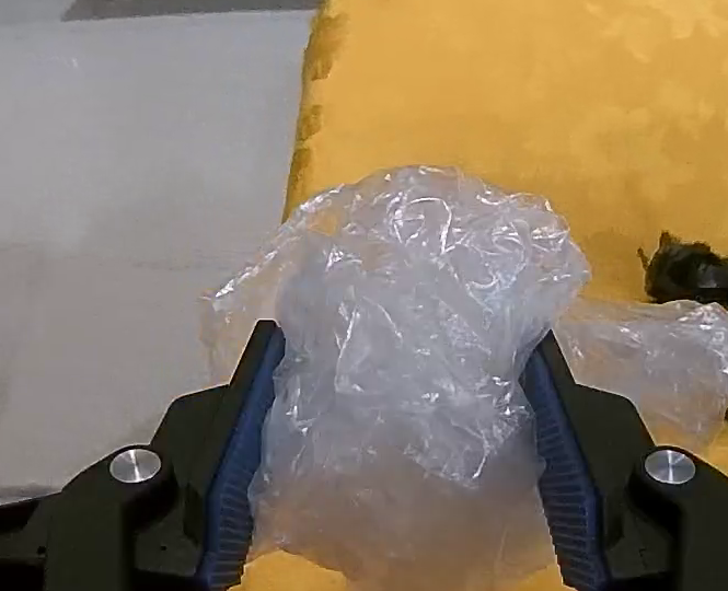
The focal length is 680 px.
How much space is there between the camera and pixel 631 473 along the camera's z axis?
3.09 inches

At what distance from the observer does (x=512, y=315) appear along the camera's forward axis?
11.0 cm

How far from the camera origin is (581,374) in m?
0.12

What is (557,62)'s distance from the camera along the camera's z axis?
38.9 cm

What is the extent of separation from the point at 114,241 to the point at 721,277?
0.79m

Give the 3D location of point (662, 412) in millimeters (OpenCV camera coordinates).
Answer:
(56, 24, 119)

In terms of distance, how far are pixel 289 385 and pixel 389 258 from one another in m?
0.03

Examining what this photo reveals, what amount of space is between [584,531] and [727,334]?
63 mm

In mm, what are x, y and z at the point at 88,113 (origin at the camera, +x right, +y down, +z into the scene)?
(-471, -292, 1048)

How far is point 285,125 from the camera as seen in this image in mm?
992

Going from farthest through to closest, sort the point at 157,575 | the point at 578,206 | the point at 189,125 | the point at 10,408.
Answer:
1. the point at 189,125
2. the point at 10,408
3. the point at 578,206
4. the point at 157,575

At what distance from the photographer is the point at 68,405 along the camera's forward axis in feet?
2.33

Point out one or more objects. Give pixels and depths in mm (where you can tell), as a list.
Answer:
- yellow-covered table (668,83): 373 mm
- crumpled clear plastic bag (407,322)

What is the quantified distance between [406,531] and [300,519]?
17 mm

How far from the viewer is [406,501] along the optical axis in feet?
0.34

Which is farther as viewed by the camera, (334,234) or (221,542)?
(334,234)

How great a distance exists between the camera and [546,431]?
9.6 cm

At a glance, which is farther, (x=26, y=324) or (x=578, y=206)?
(x=26, y=324)
